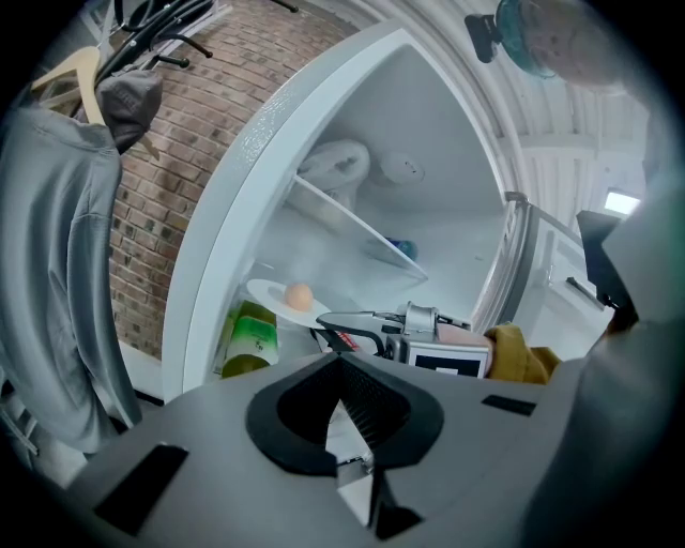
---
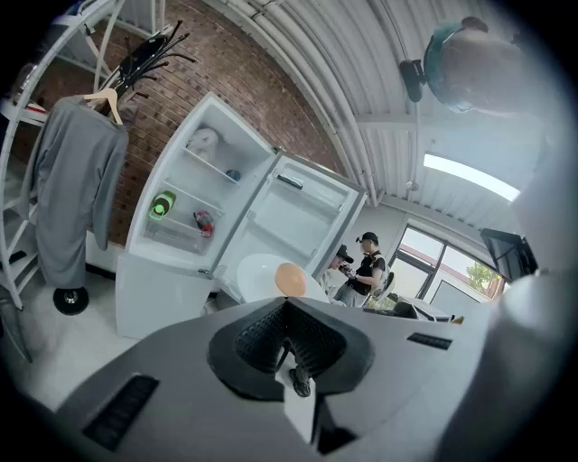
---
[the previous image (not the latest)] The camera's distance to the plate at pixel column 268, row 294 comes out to 22.5 centimeters.
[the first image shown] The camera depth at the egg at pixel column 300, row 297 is 23.6 centimeters.
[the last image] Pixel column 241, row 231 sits 66.5 centimeters from the camera.
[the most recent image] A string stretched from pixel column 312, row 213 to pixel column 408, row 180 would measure 240.0 centimeters.
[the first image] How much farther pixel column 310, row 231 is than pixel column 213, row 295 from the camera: 43.1 centimeters.
